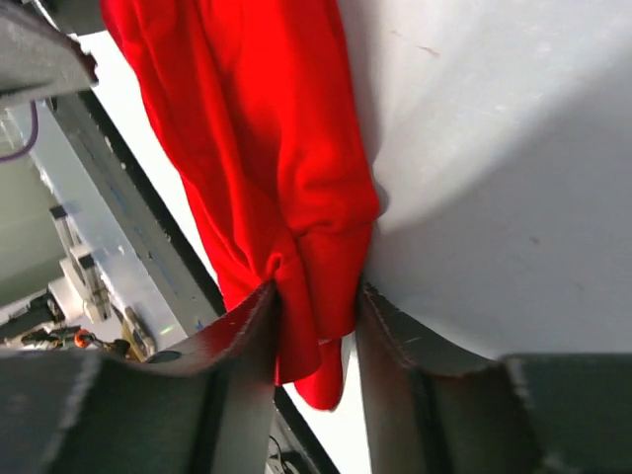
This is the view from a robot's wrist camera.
1. Is the red fabric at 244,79 less than 12 centimetres from the gripper's fingertips?
yep
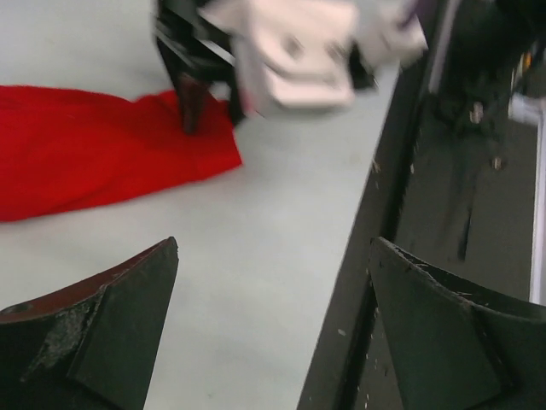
2. Is the red fabric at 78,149 less than 30 centimetres from the gripper's fingertips?
yep
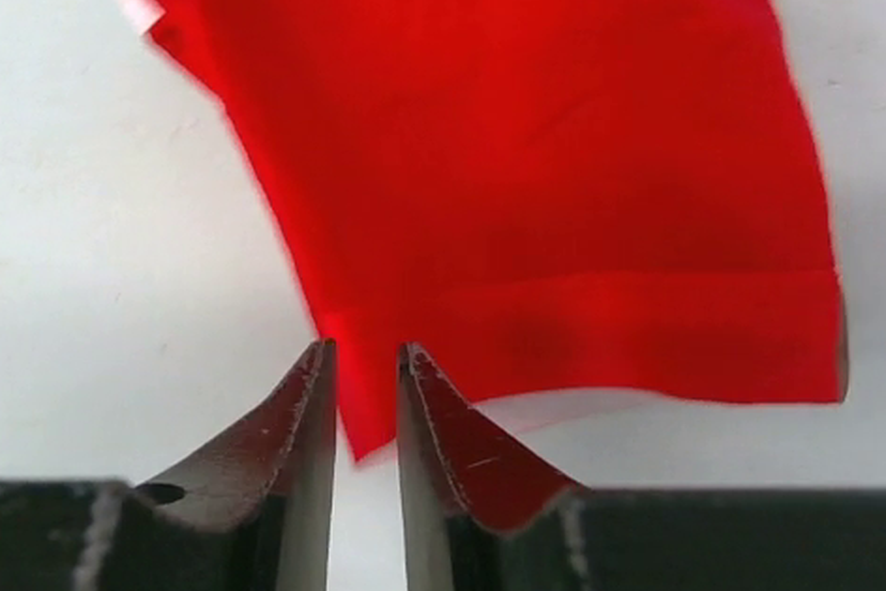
3. Is the red fabric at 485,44 less than 20 centimetres from the gripper's fingertips?
yep
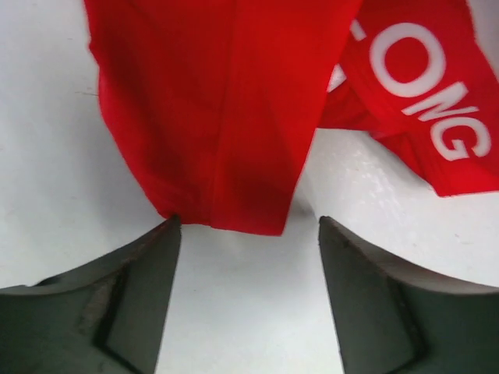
4. Is the red fabric at 461,81 less than 30 centimetres from the gripper's fingertips?
yep
